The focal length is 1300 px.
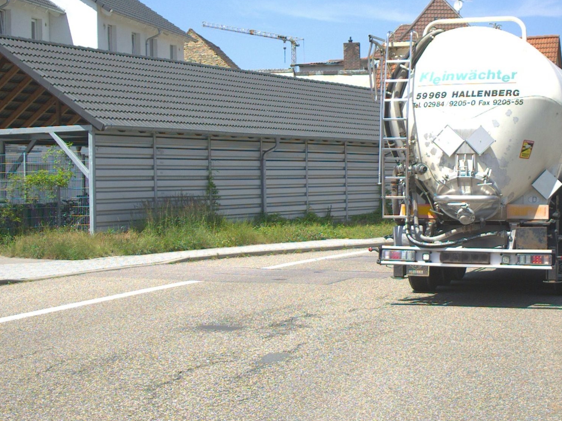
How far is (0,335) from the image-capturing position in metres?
13.7

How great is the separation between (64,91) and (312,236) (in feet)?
27.1

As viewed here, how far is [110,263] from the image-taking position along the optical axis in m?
25.0

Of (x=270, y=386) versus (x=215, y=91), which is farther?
(x=215, y=91)

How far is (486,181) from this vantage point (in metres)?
16.6

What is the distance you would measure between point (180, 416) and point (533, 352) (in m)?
4.79

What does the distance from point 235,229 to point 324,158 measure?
278 inches

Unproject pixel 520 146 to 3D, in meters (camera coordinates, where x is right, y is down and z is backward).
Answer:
(3.08, -0.82, -16.73)

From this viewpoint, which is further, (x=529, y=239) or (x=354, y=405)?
(x=529, y=239)

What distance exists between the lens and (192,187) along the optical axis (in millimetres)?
31290

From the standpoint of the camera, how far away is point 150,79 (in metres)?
32.5

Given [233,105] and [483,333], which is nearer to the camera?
[483,333]

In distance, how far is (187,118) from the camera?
3124 cm

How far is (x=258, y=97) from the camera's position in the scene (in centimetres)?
3688

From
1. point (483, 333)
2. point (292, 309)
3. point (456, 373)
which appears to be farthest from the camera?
point (292, 309)

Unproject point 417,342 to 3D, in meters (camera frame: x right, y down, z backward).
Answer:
(1.40, 1.34, -13.36)

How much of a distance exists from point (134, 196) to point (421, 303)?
12.5 metres

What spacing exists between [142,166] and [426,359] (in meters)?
18.3

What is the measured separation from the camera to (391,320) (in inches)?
613

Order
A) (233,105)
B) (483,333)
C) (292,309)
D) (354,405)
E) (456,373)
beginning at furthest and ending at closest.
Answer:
1. (233,105)
2. (292,309)
3. (483,333)
4. (456,373)
5. (354,405)

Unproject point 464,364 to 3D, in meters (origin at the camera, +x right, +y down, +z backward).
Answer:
(1.64, 1.36, -11.59)

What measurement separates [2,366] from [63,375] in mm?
829

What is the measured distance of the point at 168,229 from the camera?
29.1 meters
